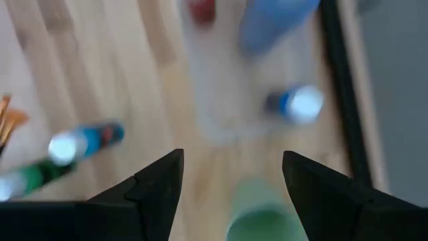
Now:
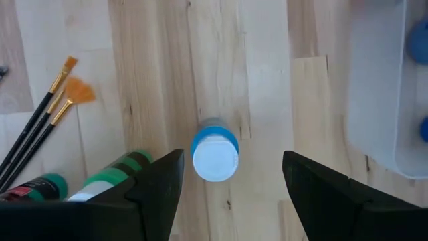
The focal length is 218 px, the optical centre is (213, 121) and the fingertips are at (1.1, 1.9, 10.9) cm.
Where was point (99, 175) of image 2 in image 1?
[18, 168]
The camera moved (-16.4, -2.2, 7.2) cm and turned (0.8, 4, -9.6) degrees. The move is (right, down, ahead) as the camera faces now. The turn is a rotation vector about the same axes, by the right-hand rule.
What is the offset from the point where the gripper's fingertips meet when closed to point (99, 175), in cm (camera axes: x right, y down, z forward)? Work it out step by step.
Match in image 1: (18, 168)
Lens distortion: small
Corrected for the turn = (18, 168) rotated by (-0.8, -4, 9.6) degrees = (-18, 138)
Parallax in x = -18 - 99 = -117 px
Pixels from centre = -18 - 213 = -231 px
Depth = (focal length * move right - pixels from centre * move ahead) / parallax = (218 * (-16.4) - (-231) * 7.2) / (-117) = (-3575.2 - (-1663.2)) / (-117) = -1912 / (-117) = 16.3 cm
Right of the camera = (x - centre x) * depth / focal length = (99 - 213) * 16.3 / 218 = -8.5 cm
Down from the camera = (y - centre y) * depth / focal length = (175 - 121) * 16.3 / 218 = 4.0 cm
Offset = (right, down, depth) - fingertips = (-8.5, 4.0, 16.3) - (1.1, 1.9, 10.9) = (-9.6, 2.1, 5.4) cm
If I closed now, would that point be between the fingertips? no
